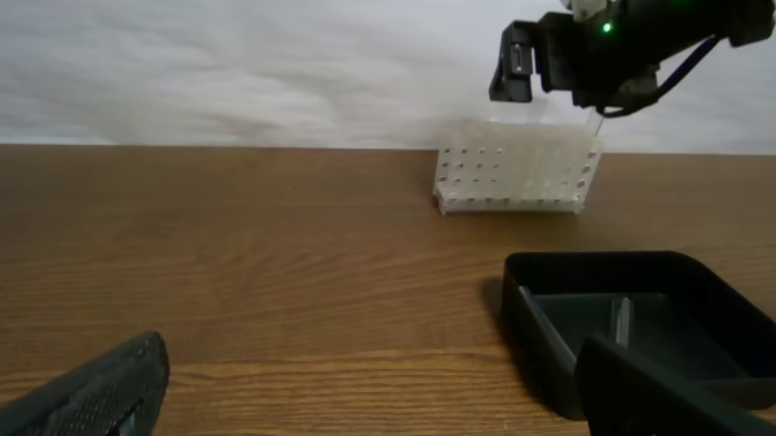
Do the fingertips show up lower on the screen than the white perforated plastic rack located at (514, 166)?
Yes
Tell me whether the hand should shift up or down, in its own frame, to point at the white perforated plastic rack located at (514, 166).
Down
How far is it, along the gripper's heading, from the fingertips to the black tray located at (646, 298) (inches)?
9.4 in
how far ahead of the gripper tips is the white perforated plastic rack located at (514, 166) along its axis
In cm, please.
37.9 cm
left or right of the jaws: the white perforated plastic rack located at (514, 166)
Right
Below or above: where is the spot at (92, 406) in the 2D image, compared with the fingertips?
Below
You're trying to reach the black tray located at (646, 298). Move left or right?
Right
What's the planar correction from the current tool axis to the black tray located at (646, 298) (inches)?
Right 9.7 in / down 6.7 in
